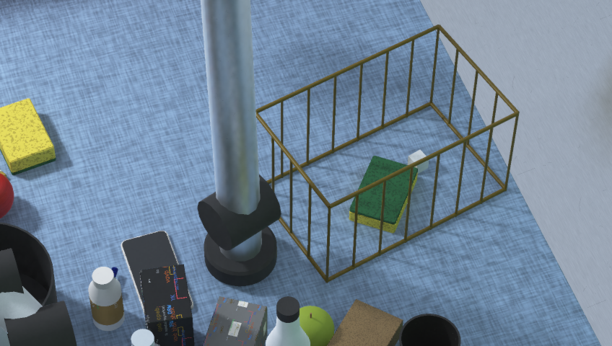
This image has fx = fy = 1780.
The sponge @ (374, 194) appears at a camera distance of 267 cm.
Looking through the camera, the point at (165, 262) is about 261 cm away.
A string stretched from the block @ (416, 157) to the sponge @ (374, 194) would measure 10 cm.
